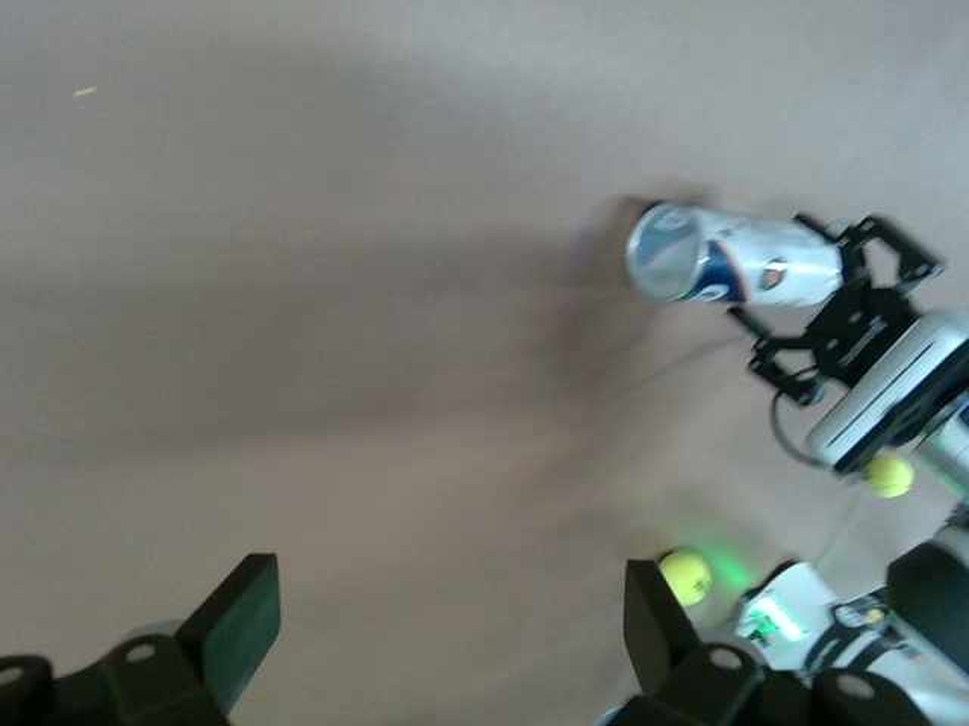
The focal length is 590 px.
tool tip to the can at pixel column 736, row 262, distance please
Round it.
39 centimeters away.

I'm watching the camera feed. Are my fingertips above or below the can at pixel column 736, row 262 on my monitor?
The fingertips appear below the can at pixel column 736, row 262 in the photo.

